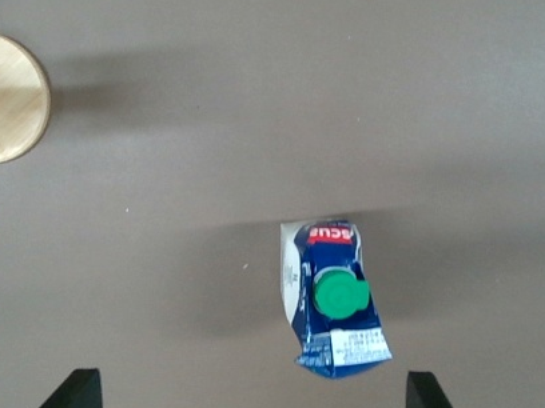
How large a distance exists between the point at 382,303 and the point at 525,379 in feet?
0.58

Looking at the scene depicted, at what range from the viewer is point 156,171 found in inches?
20.38

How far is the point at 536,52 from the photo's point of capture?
19.59 inches

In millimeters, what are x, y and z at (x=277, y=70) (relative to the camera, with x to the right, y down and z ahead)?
(5, -130, 504)

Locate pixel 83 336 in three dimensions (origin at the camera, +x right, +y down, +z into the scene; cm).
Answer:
(-19.6, 13.8, 54.0)

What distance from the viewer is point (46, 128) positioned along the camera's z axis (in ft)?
1.69

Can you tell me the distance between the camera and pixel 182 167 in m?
0.52

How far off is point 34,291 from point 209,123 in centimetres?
25.0

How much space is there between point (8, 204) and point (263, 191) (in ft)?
0.84

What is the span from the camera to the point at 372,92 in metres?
0.51

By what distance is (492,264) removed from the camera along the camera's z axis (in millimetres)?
523

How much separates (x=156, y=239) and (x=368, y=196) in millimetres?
217

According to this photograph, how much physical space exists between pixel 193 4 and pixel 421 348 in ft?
1.36

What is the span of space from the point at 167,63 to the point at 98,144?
106 millimetres

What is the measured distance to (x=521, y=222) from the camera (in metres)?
0.52

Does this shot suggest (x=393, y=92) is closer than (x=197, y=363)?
Yes

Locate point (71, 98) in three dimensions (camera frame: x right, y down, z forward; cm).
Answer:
(-19.6, -10.4, 51.1)

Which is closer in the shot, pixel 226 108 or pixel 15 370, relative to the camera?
pixel 226 108

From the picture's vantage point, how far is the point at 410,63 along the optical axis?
1.644 feet

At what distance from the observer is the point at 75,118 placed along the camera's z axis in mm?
513
